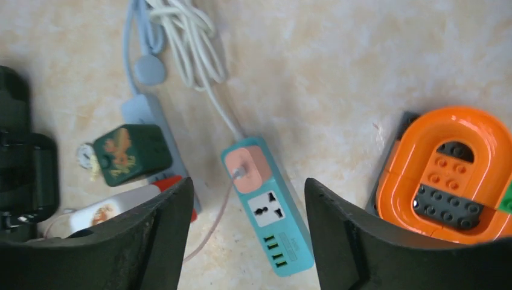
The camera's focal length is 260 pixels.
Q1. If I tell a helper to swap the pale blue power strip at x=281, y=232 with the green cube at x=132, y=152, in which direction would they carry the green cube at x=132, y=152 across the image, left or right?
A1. right

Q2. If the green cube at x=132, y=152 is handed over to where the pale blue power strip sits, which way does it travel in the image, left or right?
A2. right

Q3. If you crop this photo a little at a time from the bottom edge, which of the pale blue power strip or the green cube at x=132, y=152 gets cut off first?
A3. the pale blue power strip

